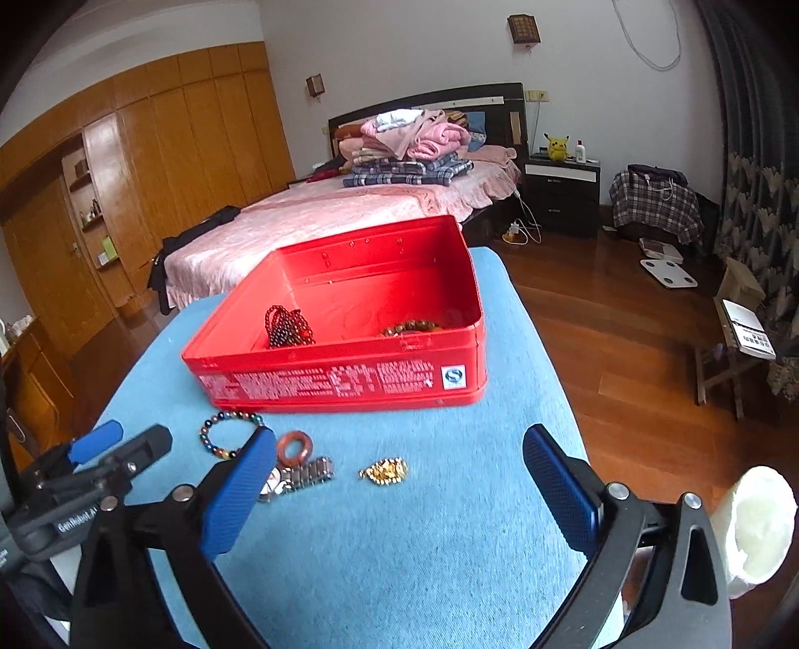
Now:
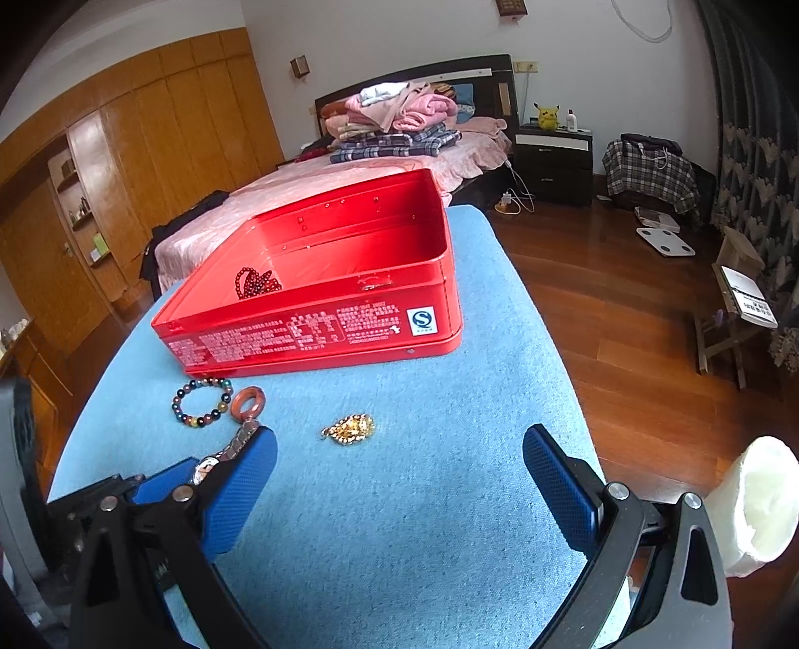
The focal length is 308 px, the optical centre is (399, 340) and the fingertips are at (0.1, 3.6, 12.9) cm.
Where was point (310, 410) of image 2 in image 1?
[345, 452]
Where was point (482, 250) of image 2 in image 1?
[501, 301]
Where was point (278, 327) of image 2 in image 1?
[318, 374]
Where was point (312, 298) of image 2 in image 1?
[354, 353]
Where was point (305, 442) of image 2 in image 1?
[343, 481]
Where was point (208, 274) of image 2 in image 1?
[234, 307]
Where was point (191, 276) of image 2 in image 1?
[214, 305]
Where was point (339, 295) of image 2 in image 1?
[380, 352]
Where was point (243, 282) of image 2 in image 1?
[273, 320]
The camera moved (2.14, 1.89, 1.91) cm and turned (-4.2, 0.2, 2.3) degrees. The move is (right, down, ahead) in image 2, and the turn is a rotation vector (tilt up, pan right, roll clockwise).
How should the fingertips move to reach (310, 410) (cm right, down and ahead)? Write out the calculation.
Same point in image 1: (345, 452)
Lens distortion: small
Without the rotation = (345, 452) rotated by (4.2, -0.2, -2.3) degrees = (349, 429)
Disparity in x = 349 - 310 = 39 px
Pixels from centre = 349 - 399 = -50 px
Depth = (focal length * move right - pixels from centre * move ahead) / disparity = (308 * 2.14 - (-50) * 1.91) / 39 = (659.12 - (-95.5)) / 39 = 754.62 / 39 = 19.3 cm
Right of the camera: about -5.9 cm
Down from the camera: about 4.6 cm
Offset = (right, down, depth) - fingertips = (-5.9, 4.6, 19.3) - (0.1, 3.6, 12.9) = (-6.0, 1.0, 6.4) cm
If I closed now, would that point be between the fingertips? no
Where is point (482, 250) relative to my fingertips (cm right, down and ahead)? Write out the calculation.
Same point in image 1: (501, 301)
Lens distortion: too large to triangulate
Estimated depth: about 28.9 cm
Right of the camera: about 8.2 cm
Down from the camera: about -8.9 cm
Offset = (right, down, depth) - fingertips = (8.2, -8.9, 28.9) - (0.1, 3.6, 12.9) = (8.1, -12.5, 16.0) cm
If I closed now, would that point be between the fingertips? no
